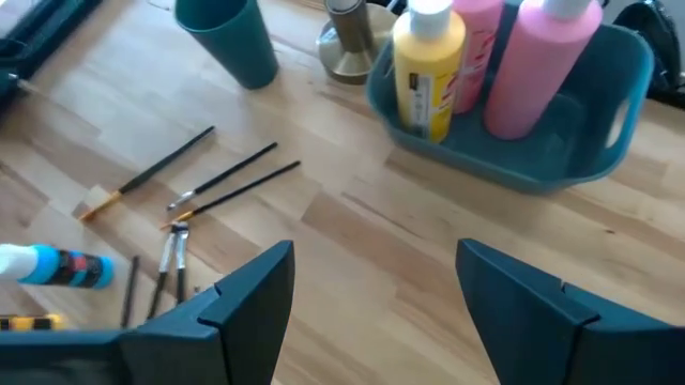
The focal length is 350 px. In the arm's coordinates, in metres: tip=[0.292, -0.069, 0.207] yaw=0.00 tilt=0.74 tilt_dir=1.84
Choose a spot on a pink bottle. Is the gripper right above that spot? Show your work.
Pink bottle: at (558, 22)
Going straight down, the gripper lands at: (417, 295)
Offset right in the image: about 0.104 m
Offset up in the image: about 0.156 m
Image right, in the arm's axes = (cos(yaw), sin(yaw)) = (cos(0.00), sin(0.00)) = (1.000, 0.000)
Image up, in the arm's axes = (-sin(yaw), cos(yaw)) = (0.000, 1.000)
Move = offset right * image right + offset up * image up = 0.104 * (1.000, 0.000) + 0.156 * (0.000, 1.000) = (0.104, 0.156) m
New position = tip + move = (0.292, -0.069) + (0.104, 0.156) = (0.396, 0.087) m
Distance to move = sqrt(0.104^2 + 0.156^2) = 0.187 m
Lined up (within 0.02 m)? 0.187 >= 0.02, so no
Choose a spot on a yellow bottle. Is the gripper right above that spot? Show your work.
Yellow bottle: at (429, 31)
Going straight down, the gripper lands at: (417, 295)
Offset right in the image: about 0.025 m
Offset up in the image: about 0.154 m
Image right, in the arm's axes = (cos(yaw), sin(yaw)) = (cos(0.00), sin(0.00)) = (1.000, 0.000)
Image up, in the arm's axes = (-sin(yaw), cos(yaw)) = (0.000, 1.000)
Move = offset right * image right + offset up * image up = 0.025 * (1.000, 0.000) + 0.154 * (0.000, 1.000) = (0.025, 0.154) m
New position = tip + move = (0.292, -0.069) + (0.025, 0.154) = (0.317, 0.085) m
Distance to move = sqrt(0.025^2 + 0.154^2) = 0.156 m
Lined up (within 0.02 m)? 0.156 >= 0.02, so no
